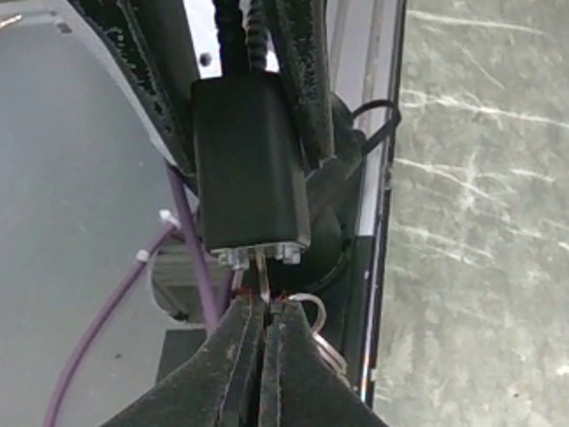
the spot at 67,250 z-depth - 54.9 centimetres
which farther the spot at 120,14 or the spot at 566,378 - the spot at 566,378
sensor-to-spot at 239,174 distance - 13.3 centimetres
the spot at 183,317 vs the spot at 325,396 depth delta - 39.8 centimetres
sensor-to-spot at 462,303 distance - 44.9 centimetres
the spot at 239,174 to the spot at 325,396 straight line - 5.1 centimetres
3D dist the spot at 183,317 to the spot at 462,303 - 17.6 centimetres
